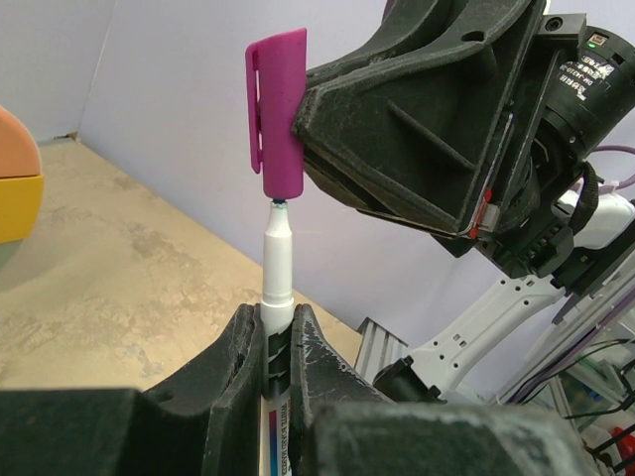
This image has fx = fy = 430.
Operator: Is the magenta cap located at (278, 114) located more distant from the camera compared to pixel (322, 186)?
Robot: No
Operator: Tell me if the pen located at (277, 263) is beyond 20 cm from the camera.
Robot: No
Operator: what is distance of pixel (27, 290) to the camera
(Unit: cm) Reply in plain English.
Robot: Its depth is about 51.3 cm.
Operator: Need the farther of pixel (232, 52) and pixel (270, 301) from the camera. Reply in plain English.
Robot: Pixel (232, 52) is the farther one.
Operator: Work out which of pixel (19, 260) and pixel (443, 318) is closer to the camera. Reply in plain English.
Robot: Pixel (19, 260) is nearer the lens.
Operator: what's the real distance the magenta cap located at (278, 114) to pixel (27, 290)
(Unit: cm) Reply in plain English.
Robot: 54.6 cm
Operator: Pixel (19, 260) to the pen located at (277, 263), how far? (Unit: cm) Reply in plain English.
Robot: Estimated: 57.2 cm.
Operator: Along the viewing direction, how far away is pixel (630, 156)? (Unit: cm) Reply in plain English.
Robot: Estimated at 70.7 cm.
